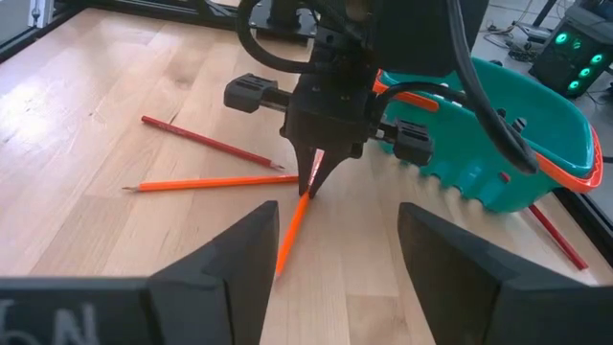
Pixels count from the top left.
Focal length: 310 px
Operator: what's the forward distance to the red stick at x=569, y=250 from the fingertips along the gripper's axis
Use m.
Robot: About 0.176 metres along the axis.
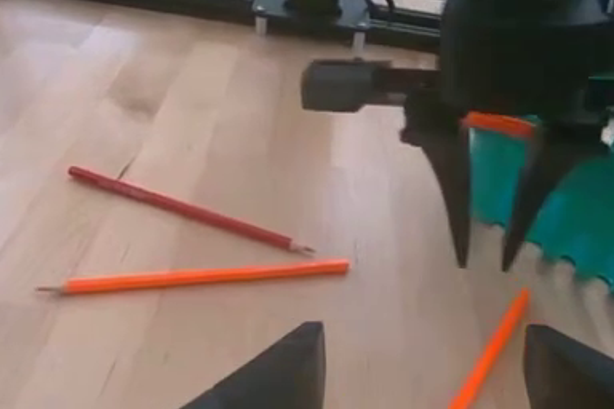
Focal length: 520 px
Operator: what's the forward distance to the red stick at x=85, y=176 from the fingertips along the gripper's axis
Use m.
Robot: About 0.252 metres along the axis.
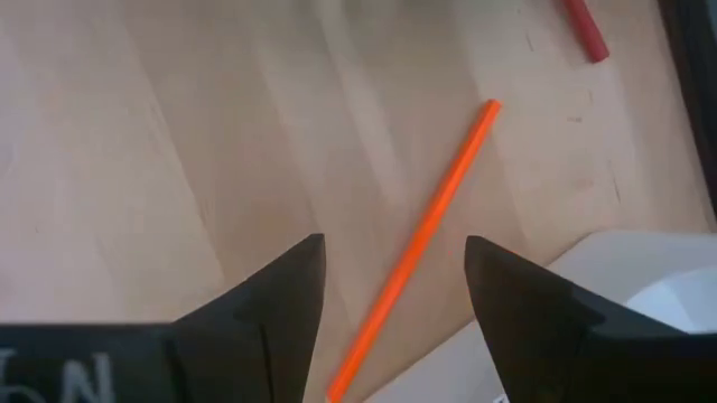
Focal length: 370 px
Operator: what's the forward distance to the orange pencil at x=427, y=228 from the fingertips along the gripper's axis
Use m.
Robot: About 0.061 metres along the axis.
